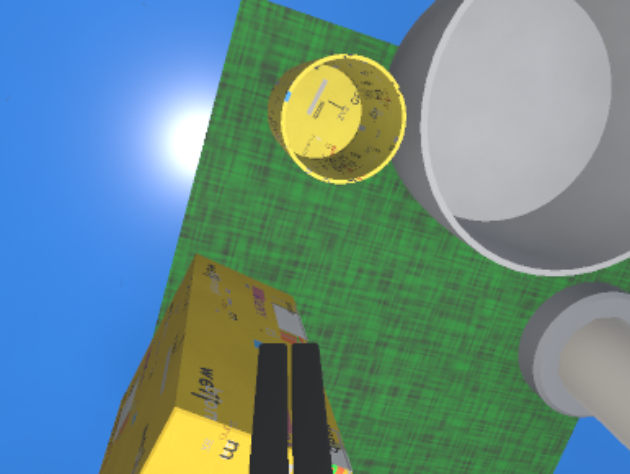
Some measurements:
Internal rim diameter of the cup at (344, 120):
0.051 metres
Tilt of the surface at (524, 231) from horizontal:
83°
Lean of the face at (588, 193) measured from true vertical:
8°
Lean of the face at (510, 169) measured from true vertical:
90°
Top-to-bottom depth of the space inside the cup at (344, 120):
0.065 metres
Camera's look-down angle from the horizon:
70°
